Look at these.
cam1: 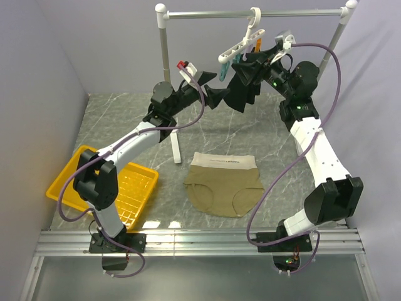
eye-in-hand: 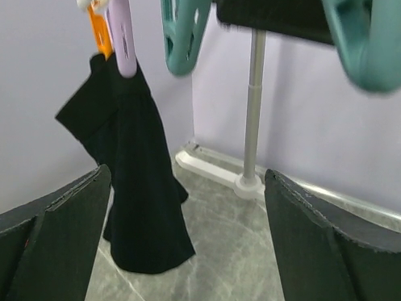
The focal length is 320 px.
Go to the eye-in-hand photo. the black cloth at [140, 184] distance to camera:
29.1 cm
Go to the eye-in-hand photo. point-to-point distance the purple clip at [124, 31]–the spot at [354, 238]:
22.1 cm
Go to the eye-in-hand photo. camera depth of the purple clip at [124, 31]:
23.9 cm
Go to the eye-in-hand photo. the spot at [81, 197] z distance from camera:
11.5 cm
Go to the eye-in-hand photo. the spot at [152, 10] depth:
59.0 cm
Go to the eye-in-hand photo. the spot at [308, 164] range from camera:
73.6 cm
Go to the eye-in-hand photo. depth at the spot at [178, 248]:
34.2 cm
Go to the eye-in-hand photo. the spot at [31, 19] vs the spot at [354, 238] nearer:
The spot at [354, 238]
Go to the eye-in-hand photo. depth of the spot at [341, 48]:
7.2 cm
